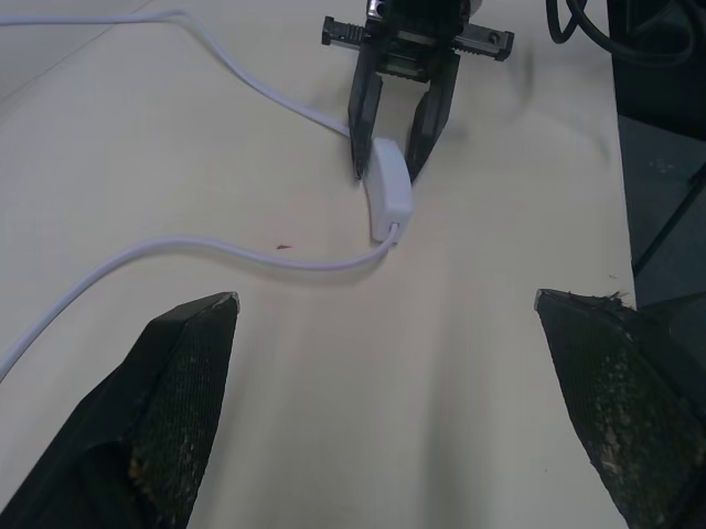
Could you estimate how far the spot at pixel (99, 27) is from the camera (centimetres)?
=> 33.5 cm.
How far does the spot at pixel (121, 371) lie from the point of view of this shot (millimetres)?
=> 65 mm.
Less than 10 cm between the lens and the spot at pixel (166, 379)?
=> Yes.
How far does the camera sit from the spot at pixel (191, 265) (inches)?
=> 8.0 in.
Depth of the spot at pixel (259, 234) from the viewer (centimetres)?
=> 21.6 cm.
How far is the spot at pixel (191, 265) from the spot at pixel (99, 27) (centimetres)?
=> 25.9 cm.
